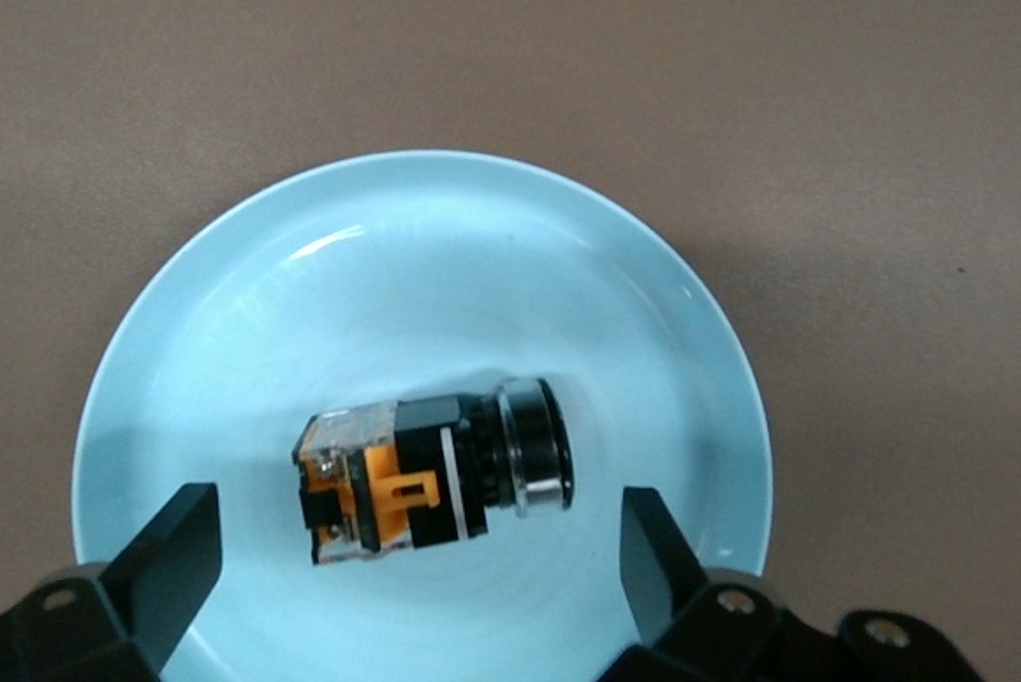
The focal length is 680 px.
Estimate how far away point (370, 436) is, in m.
0.167
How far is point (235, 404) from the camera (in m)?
0.190
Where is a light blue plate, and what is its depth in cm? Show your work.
Pixel: (393, 275)
Edge pixels: (85, 416), (763, 416)
Size in pixels = 763 - 85 = 678 px
Real size ~ 17.9 cm
Distance from the camera = focal length * real size / size in pixels = 680 * 17.9 / 678 = 18.0 cm
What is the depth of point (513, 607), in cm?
19.7
